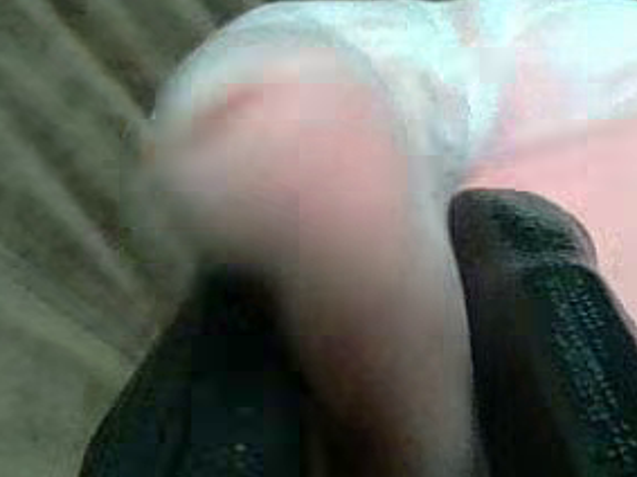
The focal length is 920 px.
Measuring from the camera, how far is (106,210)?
0.438m

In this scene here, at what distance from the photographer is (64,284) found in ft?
1.383

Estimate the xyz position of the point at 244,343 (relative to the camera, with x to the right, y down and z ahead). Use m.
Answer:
(-0.006, 0.008, 0.069)

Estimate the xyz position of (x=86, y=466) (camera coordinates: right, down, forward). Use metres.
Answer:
(-0.016, 0.016, 0.066)

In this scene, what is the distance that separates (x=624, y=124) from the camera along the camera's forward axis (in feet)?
0.399

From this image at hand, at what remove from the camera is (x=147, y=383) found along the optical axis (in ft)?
0.221

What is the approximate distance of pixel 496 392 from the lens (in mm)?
71

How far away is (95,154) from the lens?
0.431 m

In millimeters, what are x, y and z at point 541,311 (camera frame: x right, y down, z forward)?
(16, 5, 70)

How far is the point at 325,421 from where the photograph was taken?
0.071 m

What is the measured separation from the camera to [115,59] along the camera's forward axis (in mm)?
436

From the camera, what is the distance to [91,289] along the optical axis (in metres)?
0.434

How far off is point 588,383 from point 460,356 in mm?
11

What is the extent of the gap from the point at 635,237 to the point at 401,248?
0.053 meters

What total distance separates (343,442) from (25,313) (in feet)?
1.163
